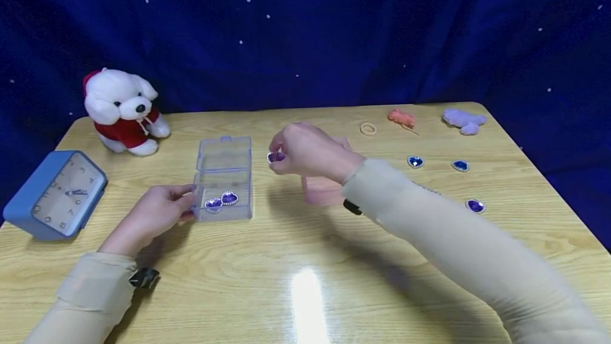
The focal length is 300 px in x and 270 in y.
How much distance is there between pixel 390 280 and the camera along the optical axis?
45.7 cm

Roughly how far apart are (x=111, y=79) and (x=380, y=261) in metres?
0.556

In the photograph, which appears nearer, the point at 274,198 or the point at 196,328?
the point at 196,328

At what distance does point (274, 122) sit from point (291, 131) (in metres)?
0.318

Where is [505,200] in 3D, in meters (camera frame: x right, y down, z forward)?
(0.362, 0.056, 0.560)

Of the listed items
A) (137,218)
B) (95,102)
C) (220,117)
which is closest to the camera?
(137,218)

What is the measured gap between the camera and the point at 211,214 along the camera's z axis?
0.522 m

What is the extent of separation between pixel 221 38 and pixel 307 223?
1.320 feet

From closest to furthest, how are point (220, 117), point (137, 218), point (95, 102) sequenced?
1. point (137, 218)
2. point (95, 102)
3. point (220, 117)

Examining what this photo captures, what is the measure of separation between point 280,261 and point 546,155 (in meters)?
0.558

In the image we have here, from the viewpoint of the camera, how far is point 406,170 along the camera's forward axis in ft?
1.977

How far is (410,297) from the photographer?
1.452 feet

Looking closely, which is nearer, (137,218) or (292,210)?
(137,218)

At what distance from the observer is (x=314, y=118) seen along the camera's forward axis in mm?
706

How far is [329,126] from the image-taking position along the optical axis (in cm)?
68.3

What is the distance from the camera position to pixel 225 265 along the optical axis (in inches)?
18.37

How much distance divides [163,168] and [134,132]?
0.094m

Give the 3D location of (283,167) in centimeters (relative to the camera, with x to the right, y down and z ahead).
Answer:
(-3.1, -0.7, 41.2)

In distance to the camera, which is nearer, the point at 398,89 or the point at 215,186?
the point at 215,186

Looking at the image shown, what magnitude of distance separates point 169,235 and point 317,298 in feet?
0.848

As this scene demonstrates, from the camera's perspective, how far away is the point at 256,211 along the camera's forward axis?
0.537 metres

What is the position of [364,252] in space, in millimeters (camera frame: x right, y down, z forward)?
(92, 141, 482)

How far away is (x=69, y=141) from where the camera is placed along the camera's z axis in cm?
62.7
